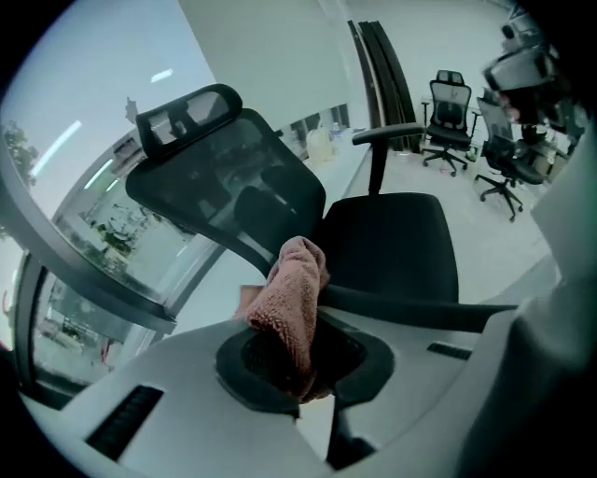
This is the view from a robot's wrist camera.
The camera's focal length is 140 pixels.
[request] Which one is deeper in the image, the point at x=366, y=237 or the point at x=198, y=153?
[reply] point at x=366, y=237
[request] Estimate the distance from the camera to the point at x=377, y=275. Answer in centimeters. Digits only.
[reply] 38.1
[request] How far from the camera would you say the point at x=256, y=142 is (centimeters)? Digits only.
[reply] 43.7
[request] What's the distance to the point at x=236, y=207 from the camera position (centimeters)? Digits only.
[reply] 36.3
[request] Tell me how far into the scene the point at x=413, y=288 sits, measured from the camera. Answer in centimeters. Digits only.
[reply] 31.1
